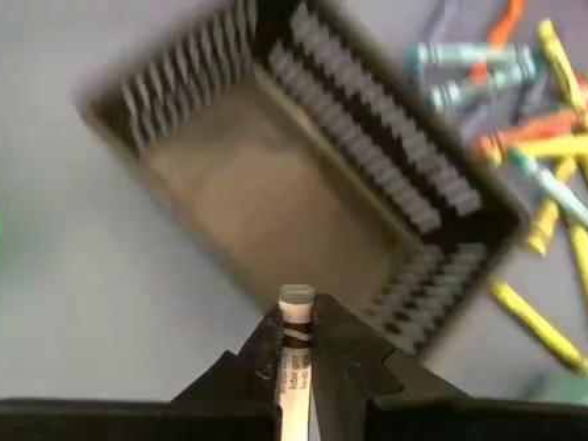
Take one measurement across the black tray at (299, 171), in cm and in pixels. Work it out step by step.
Physical size ≈ 15.1 cm
Edges: (179, 30), (451, 319)
Size in pixels = √((451 − 179)² + (319 − 30)²) = 397 px
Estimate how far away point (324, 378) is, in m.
0.072
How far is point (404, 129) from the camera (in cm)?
18.6
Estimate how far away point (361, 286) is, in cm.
21.1
